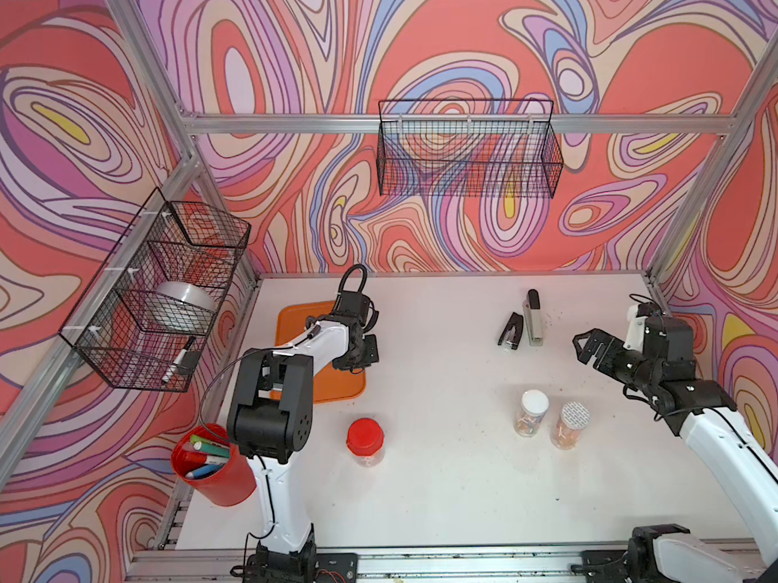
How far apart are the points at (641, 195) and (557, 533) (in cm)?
83.0
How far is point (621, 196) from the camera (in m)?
1.08
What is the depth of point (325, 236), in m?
1.17
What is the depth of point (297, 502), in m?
0.62
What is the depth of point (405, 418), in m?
1.01
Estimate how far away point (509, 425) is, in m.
0.93
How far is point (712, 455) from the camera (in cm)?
51.4
